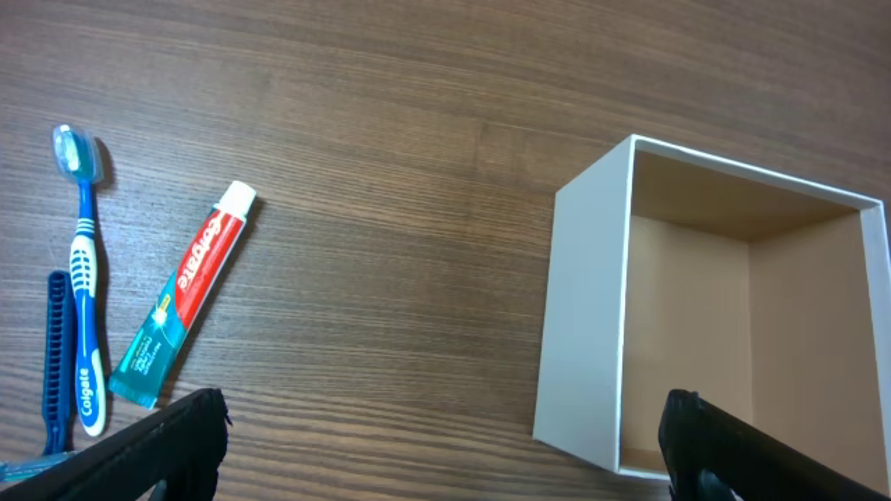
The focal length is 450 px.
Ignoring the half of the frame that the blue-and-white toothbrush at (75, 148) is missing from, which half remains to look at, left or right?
left
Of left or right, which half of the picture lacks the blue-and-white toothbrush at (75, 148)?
right
